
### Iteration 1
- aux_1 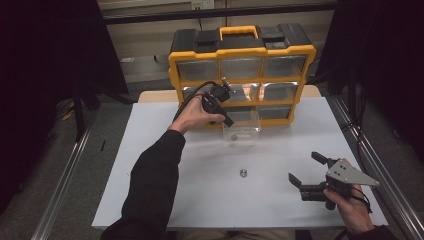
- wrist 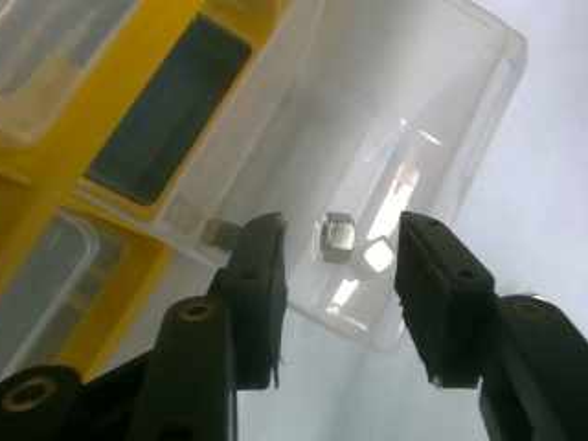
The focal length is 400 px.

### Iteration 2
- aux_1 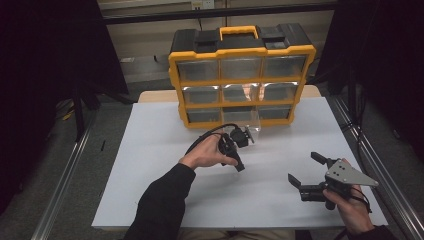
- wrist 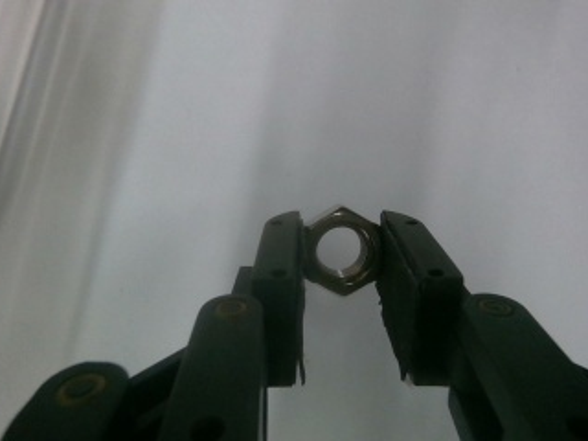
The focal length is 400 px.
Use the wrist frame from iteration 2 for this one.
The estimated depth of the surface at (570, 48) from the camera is 162 millimeters.
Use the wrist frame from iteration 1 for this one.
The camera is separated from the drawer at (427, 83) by 239 millimeters.
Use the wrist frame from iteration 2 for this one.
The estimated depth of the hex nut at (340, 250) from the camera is 142 millimeters.
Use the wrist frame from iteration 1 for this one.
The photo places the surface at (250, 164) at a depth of 220 millimeters.
